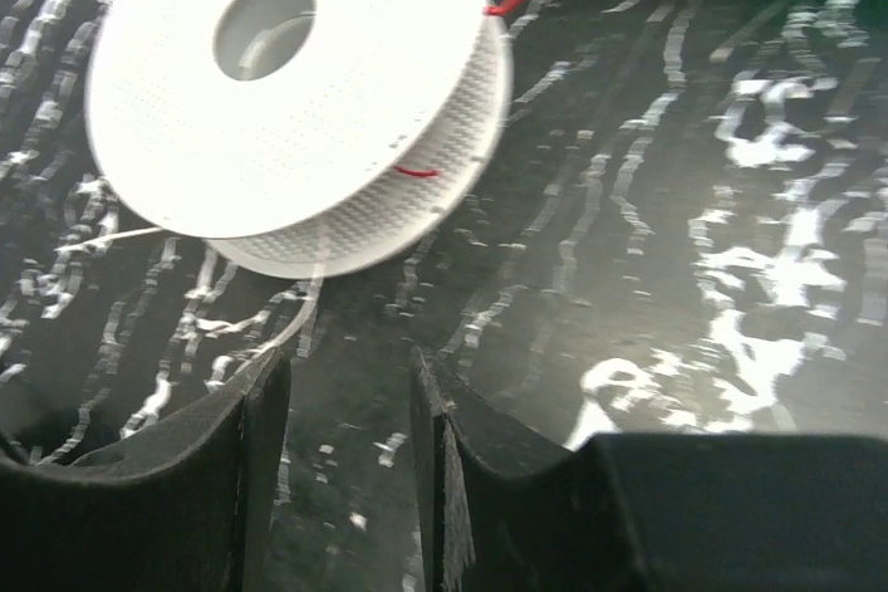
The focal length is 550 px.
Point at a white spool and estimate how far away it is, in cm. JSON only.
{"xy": [254, 164], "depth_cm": 22.3}
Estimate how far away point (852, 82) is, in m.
0.211
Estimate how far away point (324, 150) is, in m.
0.212
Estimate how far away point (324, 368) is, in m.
0.263
